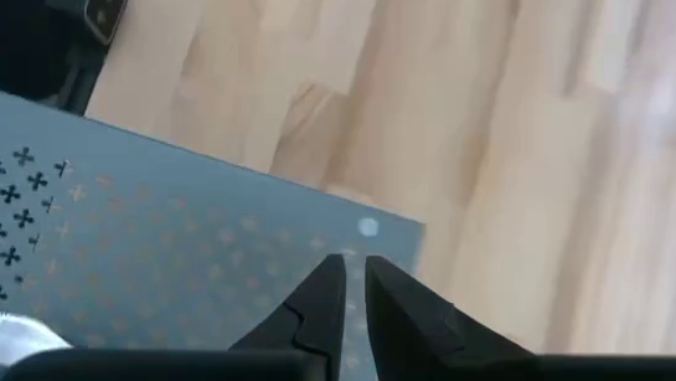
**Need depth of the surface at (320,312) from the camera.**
Its depth is about 2.8 inches.

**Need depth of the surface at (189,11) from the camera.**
Its depth is about 13.1 inches.

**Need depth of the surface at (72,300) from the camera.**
Its depth is about 6.4 inches.

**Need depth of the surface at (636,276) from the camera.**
Its depth is about 16.6 inches.

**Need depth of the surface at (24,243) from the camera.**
Its depth is about 6.2 inches.

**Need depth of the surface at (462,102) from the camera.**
Its depth is about 15.2 inches.

